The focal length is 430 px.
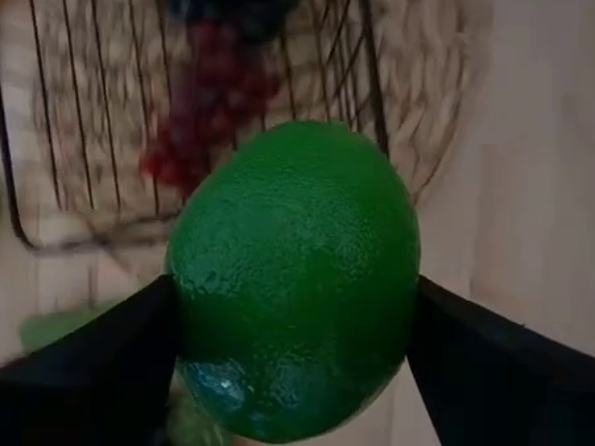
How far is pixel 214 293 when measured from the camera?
0.286 feet

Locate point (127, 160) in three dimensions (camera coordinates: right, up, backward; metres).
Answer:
(-0.151, 0.056, -0.366)

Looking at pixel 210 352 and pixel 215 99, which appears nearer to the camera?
pixel 210 352

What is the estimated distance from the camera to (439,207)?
1.089 ft

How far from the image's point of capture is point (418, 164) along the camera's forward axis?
0.33 metres

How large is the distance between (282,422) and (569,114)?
1.047 feet

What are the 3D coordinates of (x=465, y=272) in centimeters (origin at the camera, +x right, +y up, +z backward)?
(12.4, -3.7, -33.1)

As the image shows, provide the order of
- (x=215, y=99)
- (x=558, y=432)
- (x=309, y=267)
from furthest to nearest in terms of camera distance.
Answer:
(x=215, y=99)
(x=309, y=267)
(x=558, y=432)

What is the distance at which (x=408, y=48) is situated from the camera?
1.055 feet

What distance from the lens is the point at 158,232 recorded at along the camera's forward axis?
14.35 inches

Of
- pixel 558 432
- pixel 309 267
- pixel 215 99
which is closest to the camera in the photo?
pixel 558 432

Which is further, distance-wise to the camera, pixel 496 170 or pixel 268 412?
pixel 496 170

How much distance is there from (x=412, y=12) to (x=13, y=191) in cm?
39.4

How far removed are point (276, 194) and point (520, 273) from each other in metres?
0.29

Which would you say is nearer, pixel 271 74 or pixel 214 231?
pixel 214 231

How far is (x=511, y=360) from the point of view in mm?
69

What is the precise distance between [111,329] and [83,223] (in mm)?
354

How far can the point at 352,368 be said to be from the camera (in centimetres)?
8.8

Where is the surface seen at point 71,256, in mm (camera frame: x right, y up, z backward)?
(-218, -32, -392)

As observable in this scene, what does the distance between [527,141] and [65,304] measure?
0.42 metres

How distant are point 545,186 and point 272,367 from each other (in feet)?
0.99

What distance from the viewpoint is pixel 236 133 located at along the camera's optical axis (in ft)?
1.06

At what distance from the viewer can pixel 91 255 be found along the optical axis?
1.269ft
